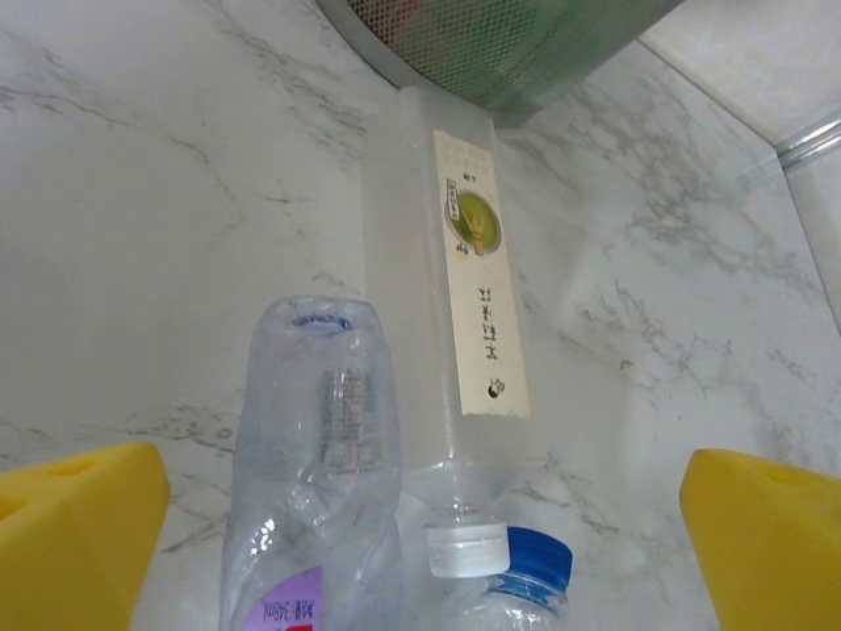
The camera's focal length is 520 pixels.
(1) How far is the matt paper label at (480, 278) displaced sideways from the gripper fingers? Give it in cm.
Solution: right: 2.1
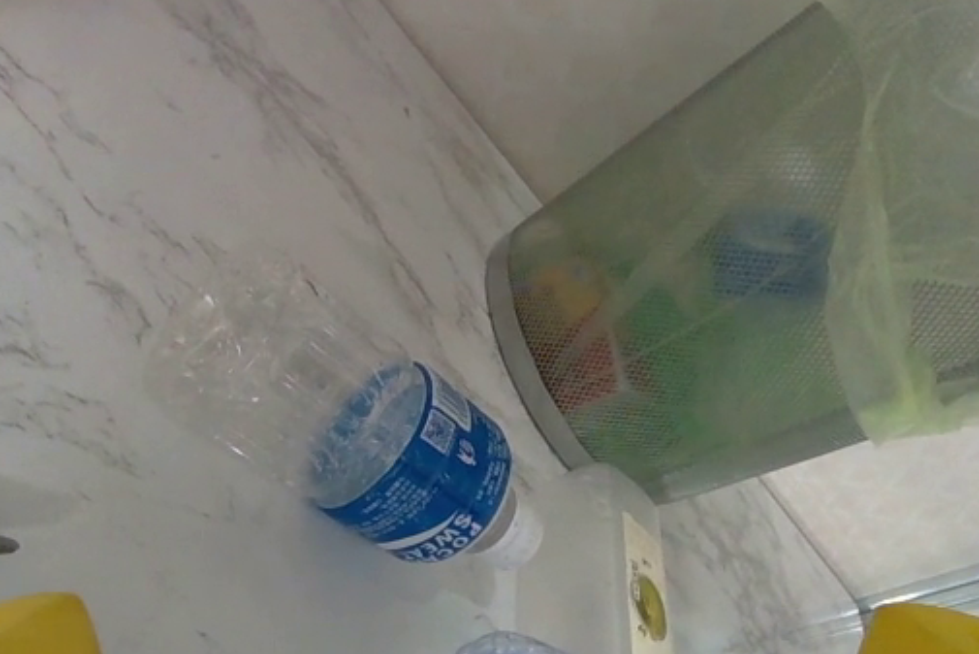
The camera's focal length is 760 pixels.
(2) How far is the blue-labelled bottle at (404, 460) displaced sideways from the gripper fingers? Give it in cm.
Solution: left: 2.4
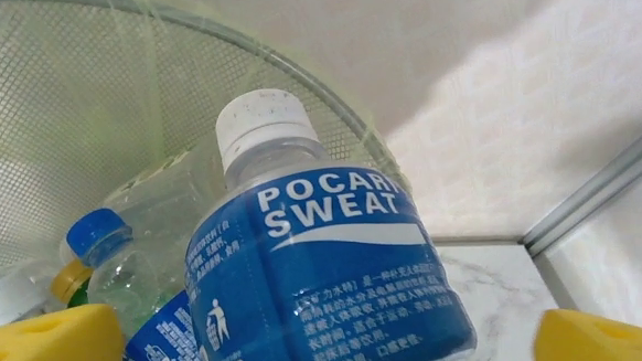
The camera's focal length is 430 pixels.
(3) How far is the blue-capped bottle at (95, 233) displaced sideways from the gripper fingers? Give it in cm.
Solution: left: 12.5
